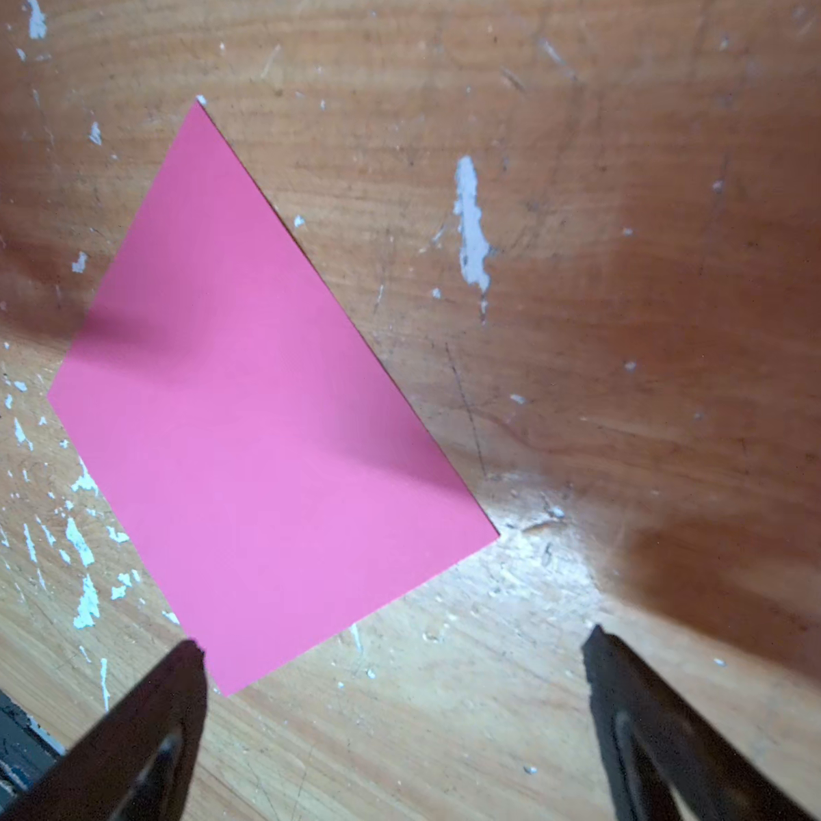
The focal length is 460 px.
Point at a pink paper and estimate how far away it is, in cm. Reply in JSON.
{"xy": [285, 491], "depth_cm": 15.1}
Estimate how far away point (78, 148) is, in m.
0.164
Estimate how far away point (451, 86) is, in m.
0.104
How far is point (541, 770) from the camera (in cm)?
12.8
